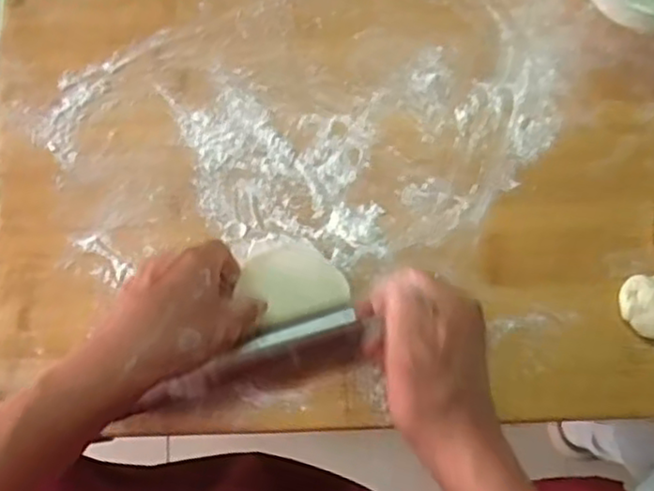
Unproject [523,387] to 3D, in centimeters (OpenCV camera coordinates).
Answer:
(15.1, 11.0, 52.4)

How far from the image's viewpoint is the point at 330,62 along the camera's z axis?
0.573 meters

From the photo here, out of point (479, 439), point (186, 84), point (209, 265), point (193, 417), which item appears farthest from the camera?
point (186, 84)

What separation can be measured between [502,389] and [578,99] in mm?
244

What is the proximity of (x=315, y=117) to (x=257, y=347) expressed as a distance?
0.201 m

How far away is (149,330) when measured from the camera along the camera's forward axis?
0.399 metres

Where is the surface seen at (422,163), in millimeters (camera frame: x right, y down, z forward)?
(77, -65, 559)

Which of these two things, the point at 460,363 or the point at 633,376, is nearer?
the point at 460,363

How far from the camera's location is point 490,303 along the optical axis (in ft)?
1.752

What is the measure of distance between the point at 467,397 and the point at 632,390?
0.192 m

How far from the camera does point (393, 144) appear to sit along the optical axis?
563 millimetres

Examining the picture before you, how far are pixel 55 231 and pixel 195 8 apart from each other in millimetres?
220

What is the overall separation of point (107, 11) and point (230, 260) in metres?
0.247

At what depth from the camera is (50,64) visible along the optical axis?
0.574 metres

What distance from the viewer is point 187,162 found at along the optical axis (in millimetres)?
559

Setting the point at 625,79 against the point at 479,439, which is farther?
the point at 625,79

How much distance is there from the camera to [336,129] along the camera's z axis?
0.568 m

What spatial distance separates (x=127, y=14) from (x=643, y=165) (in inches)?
17.40

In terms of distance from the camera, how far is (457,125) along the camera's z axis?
1.869 feet

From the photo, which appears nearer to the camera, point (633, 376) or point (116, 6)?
point (633, 376)

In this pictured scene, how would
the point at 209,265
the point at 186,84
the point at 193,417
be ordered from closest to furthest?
the point at 209,265 → the point at 193,417 → the point at 186,84

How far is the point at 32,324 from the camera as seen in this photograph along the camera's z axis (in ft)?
1.744

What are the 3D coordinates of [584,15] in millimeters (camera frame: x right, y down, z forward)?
(214, -191, 591)
